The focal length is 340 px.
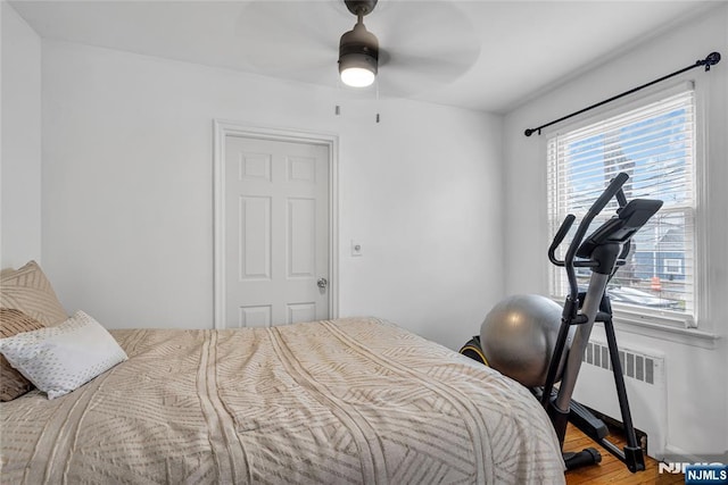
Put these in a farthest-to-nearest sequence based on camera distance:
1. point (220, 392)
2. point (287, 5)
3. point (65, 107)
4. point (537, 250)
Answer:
point (537, 250) > point (65, 107) > point (287, 5) > point (220, 392)

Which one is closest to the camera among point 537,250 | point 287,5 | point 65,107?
point 287,5

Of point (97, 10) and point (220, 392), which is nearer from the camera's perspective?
point (220, 392)

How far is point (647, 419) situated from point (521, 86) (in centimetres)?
249

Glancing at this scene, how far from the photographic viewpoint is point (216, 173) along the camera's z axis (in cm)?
247

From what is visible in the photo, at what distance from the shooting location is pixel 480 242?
3346 mm

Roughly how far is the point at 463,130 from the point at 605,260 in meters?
2.02

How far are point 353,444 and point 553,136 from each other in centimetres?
286

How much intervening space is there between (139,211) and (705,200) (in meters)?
3.42

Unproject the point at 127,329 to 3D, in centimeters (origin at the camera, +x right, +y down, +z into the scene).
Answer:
(-148, 55, 216)

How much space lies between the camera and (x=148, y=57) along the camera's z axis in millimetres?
2342

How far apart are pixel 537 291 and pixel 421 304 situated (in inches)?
40.2

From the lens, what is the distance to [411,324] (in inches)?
120

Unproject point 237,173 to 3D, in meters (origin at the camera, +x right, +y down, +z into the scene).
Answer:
(-0.96, -0.52, 2.60)

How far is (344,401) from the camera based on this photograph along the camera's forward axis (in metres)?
1.26

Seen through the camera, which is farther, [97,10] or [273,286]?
[273,286]

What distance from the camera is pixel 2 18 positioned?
1814mm

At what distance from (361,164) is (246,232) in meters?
1.08

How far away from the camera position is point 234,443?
101cm

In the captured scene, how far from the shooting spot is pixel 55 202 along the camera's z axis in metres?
2.15

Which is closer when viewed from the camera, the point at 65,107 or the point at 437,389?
the point at 437,389

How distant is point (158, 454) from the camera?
3.17 ft

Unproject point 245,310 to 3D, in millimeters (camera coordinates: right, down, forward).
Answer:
(-909, 522, 2637)
